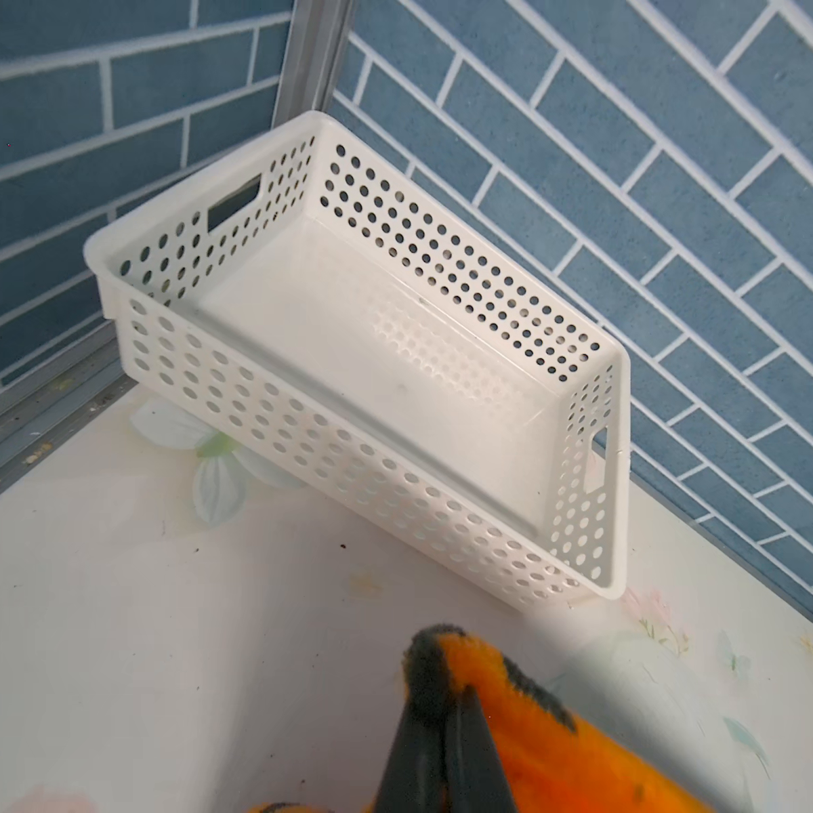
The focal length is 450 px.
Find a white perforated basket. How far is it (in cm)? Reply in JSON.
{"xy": [306, 300], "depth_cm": 37.2}
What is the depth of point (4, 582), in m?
0.21
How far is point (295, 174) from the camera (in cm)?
36.7
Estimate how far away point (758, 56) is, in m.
0.29
